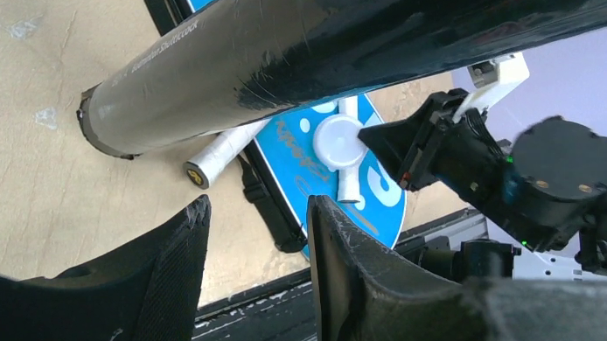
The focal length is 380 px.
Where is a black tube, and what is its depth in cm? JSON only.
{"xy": [321, 31], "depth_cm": 12.1}
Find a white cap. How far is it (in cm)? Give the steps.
Pixel: (339, 148)
Edge pixels: (334, 114), (343, 168)
Size in pixels = sqrt((343 - 334)^2 + (168 - 114)^2) = 55 px
True size: about 7.0 cm
Distance = focal length * true size / size in pixels = 380 * 7.0 / 55 = 48.4 cm
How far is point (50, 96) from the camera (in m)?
0.291
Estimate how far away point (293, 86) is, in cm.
14.6
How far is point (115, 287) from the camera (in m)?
0.065
